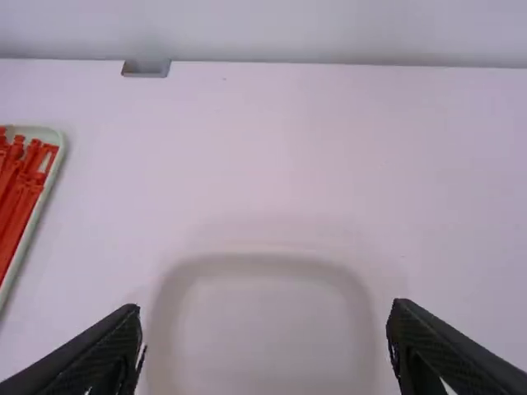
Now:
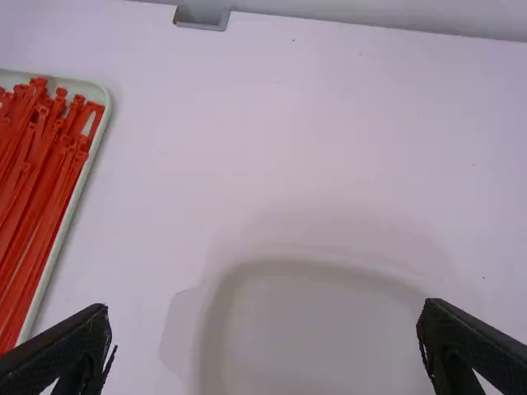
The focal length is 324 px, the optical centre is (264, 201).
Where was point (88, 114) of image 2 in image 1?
[44, 155]
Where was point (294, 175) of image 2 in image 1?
[230, 187]
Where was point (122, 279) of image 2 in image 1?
[75, 295]
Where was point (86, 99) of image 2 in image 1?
[43, 142]
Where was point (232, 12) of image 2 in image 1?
[173, 62]
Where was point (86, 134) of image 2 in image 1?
[42, 171]
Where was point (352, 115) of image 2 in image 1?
[278, 133]
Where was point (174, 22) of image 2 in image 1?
[122, 73]
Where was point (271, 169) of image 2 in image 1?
[210, 184]
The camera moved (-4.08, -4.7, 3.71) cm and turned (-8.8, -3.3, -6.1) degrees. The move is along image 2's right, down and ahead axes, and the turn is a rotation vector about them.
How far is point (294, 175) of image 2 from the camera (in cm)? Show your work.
In image 1: (230, 187)
Lens distortion: small
With the camera's turn undone = (230, 187) rotated by (8.8, 3.3, 6.1) degrees = (253, 134)
Shift in x = 253 - 294 = -41 px
Pixels from centre = 253 - 264 = -11 px
Depth = (focal length * move right - pixels from centre * move ahead) / shift = (324 * (-4.08) - (-11) * 3.71) / (-41) = (-1321.92 - (-40.81)) / (-41) = -1281.11 / (-41) = 31.2 cm
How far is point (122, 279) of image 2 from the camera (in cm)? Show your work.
In image 1: (75, 295)
Lens distortion: small
With the camera's turn undone = (75, 295) rotated by (8.8, 3.3, 6.1) degrees = (98, 223)
Shift in y = 223 - 279 = -56 px
Pixels from centre = 223 - 201 = 22 px
Depth = (focal length * move down - pixels from centre * move ahead) / shift = (324 * (-4.7) - 22 * 3.71) / (-56) = (-1522.8 - 81.62) / (-56) = -1604.42 / (-56) = 28.7 cm
